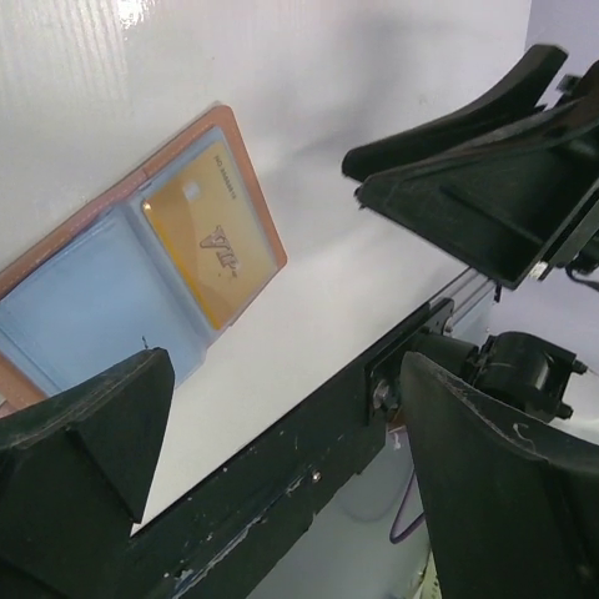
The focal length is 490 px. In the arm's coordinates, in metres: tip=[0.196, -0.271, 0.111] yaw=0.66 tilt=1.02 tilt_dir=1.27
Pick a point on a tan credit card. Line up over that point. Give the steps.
Tan credit card: at (202, 217)
Going straight down, the gripper lands at: (103, 290)
Error right in the picture ≈ 0.059 m
Error up in the picture ≈ 0.021 m
Picture right, in the arm's axes = (cos(yaw), sin(yaw)) = (cos(0.66), sin(0.66)) = (0.790, 0.613)
Picture up, in the arm's axes = (-sin(yaw), cos(yaw)) = (-0.613, 0.790)
Move = error right × picture right + error up × picture up = 0.059 × (0.790, 0.613) + 0.021 × (-0.613, 0.790) = (0.034, 0.053) m
Goal = tip + move = (0.196, -0.271) + (0.034, 0.053) = (0.230, -0.218) m
Distance to move = √(0.034² + 0.053²) = 0.063 m
Lined up before the move (within 0.02 m)? 0.063 ≥ 0.02, so no
